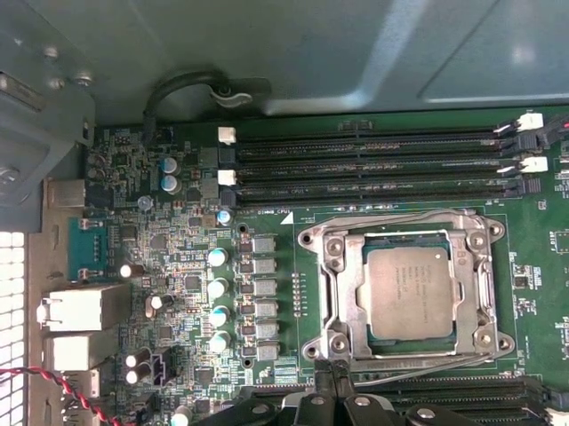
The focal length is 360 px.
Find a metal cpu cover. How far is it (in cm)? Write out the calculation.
Pixel: (407, 288)
Opposite edges: (320, 297), (493, 284)
Size in the image = sqrt((493 - 320)^2 + (297 - 284)^2) = 173 px
True size: about 8.3 cm
Distance from the camera = focal length * true size / size in the image = 360 * 8.3 / 173 = 17.3 cm
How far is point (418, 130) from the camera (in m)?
0.178
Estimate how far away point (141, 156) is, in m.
0.183
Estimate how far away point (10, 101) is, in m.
0.103
